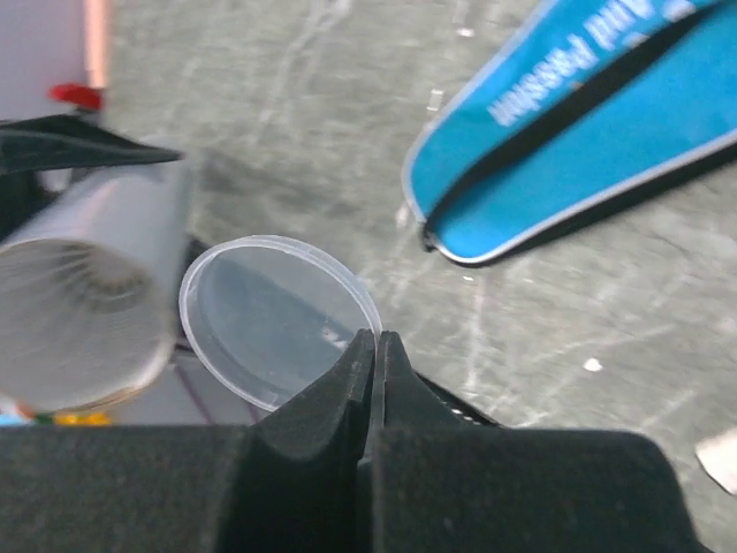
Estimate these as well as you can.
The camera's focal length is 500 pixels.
Does the lid at pixel 273,317 appear deeper in the image than the spot at pixel 721,130? True or false?

False.

Of the two, the tube at pixel 74,300 and the spot at pixel 388,158, which is closest to the camera?

The tube at pixel 74,300 is the nearer one.

Measure the spot at pixel 624,301 to the spot at pixel 693,194, straight line.

About 7.3cm, straight-line.

Need to know how much deeper the spot at pixel 693,194 is than the spot at pixel 114,269.

Close to 6.4cm.

Need depth of the spot at pixel 272,338 from the camera.

Roughly 17.3cm from the viewpoint.

Which is nearer to the camera, would you say: the spot at pixel 624,301 or the spot at pixel 447,270?

The closer one is the spot at pixel 624,301.

